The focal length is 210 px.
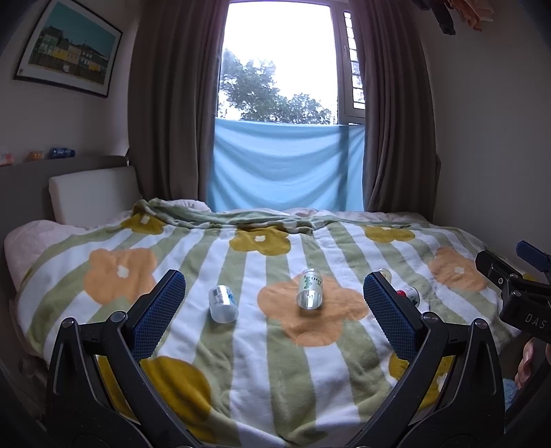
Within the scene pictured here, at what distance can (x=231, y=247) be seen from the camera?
0.772m

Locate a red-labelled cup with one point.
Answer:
[407,295]

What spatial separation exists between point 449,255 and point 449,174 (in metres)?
0.780

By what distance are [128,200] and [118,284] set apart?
0.749 meters

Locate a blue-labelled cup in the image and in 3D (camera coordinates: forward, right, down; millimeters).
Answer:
(222, 303), at (408, -110, 186)

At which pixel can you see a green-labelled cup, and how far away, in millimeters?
(309, 294), 467 millimeters

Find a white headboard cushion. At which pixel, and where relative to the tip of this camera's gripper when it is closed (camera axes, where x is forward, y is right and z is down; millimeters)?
(92, 193), offset (587, -851, -132)

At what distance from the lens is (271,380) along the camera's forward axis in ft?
0.895

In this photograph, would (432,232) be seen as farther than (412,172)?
No

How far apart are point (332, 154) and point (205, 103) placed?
2.944 feet

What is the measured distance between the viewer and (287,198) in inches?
55.94

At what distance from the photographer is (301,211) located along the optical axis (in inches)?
46.94

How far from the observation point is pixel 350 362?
0.964 feet

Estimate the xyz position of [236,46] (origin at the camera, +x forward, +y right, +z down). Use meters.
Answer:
(1.180, -0.285, -1.225)

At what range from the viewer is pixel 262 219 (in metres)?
0.959

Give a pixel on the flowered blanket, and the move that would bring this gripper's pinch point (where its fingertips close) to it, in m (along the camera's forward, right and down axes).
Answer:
(275, 372), offset (0.160, 0.001, 0.235)

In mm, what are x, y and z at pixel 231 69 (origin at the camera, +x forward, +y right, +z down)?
(1230, -312, -1025)

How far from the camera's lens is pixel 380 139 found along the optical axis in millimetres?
1211

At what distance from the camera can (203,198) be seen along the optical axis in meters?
1.274

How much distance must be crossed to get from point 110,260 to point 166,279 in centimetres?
60.1

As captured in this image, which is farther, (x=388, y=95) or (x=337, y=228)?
(x=388, y=95)

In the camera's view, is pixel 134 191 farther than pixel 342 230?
Yes
